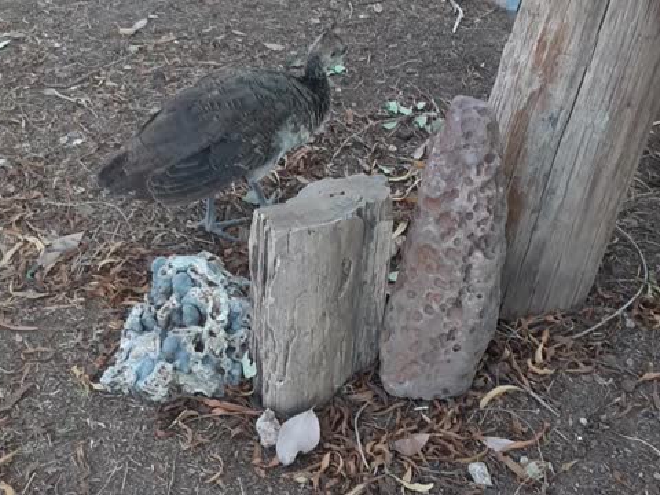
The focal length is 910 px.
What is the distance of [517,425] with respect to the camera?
3016 millimetres

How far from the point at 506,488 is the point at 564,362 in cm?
56

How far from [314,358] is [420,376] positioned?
372 millimetres

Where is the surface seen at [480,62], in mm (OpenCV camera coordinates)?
(803, -988, 4916)

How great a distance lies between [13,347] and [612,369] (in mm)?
2141

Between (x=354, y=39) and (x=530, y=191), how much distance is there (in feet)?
7.50

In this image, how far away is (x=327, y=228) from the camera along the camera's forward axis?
2731mm

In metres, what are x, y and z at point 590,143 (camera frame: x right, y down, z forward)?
(0.83, -0.33, 2.96)

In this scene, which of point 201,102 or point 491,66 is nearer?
point 201,102

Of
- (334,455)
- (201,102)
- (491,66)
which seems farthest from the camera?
(491,66)

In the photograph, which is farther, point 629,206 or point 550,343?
point 629,206

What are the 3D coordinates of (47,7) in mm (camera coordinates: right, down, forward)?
(-1645, -1398, 5239)

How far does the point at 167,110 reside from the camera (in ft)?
11.5

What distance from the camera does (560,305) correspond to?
11.0ft

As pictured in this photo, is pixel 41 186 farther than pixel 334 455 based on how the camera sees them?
Yes

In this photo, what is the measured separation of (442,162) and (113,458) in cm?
141

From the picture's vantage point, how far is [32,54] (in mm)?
4858

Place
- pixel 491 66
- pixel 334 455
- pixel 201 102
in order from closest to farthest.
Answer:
pixel 334 455 → pixel 201 102 → pixel 491 66

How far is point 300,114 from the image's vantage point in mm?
3612

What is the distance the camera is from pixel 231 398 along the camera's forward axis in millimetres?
3073

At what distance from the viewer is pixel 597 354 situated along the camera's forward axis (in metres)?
3.25

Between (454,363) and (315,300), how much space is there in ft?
1.76

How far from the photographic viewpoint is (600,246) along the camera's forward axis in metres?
3.23
